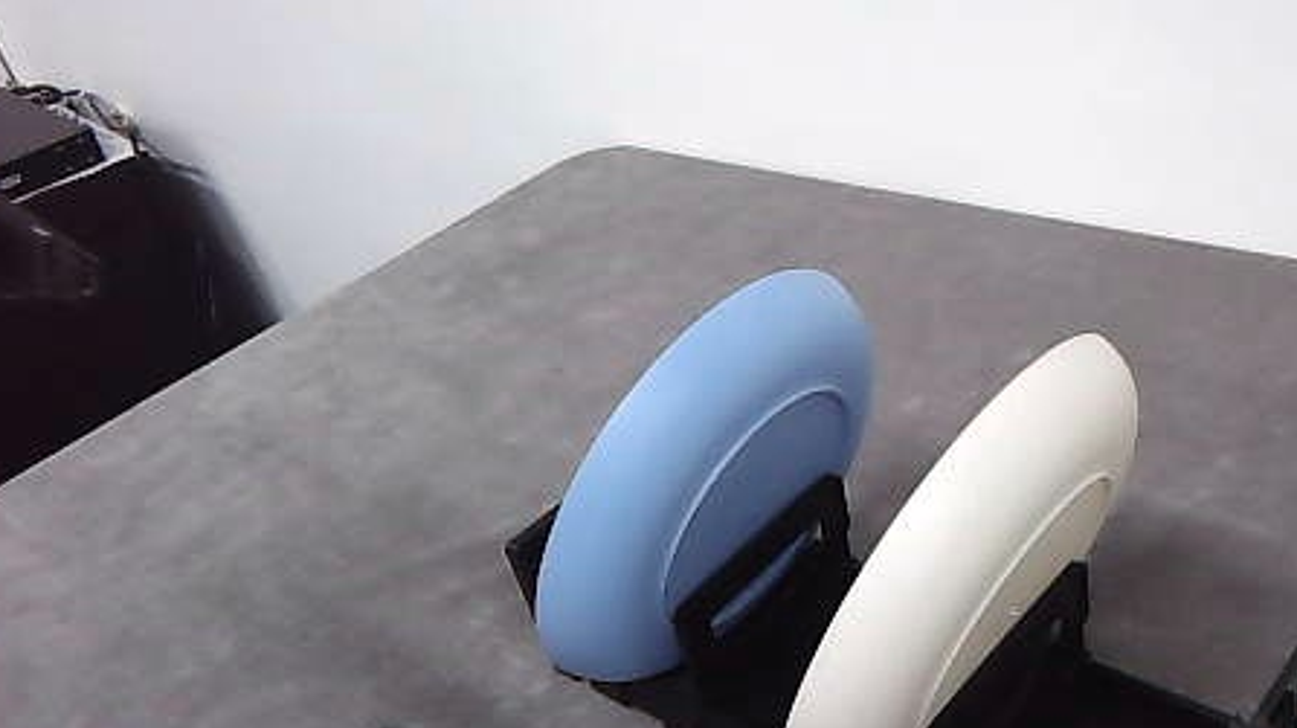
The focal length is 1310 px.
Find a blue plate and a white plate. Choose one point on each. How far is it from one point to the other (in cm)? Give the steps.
Blue plate: at (752, 404), depth ~ 49.8 cm
White plate: at (1022, 488), depth ~ 41.1 cm
Gap across the image ~ 9.4 cm
Depth gap = 49.8 - 41.1 = 8.7 cm
Total distance = sqrt(gap across the image**2 + depth gap**2) = sqrt(9.4**2 + 8.7**2) = 12.8 cm
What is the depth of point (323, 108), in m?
1.45
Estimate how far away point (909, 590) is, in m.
0.40
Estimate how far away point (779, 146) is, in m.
1.04
